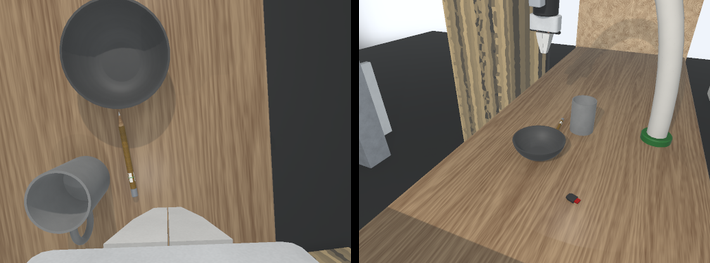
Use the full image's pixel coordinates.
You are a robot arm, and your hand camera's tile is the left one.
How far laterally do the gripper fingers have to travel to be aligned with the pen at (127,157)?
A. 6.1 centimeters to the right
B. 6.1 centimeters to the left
B. 6.1 centimeters to the left
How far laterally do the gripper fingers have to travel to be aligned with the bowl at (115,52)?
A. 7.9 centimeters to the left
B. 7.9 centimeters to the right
A. 7.9 centimeters to the left
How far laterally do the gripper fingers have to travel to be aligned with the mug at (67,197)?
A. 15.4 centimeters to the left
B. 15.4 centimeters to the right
A. 15.4 centimeters to the left
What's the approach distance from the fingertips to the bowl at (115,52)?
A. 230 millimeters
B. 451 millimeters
A. 230 millimeters
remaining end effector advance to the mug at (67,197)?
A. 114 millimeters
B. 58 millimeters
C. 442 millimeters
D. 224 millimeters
D. 224 millimeters
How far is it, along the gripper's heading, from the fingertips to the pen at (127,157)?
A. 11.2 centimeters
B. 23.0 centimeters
B. 23.0 centimeters
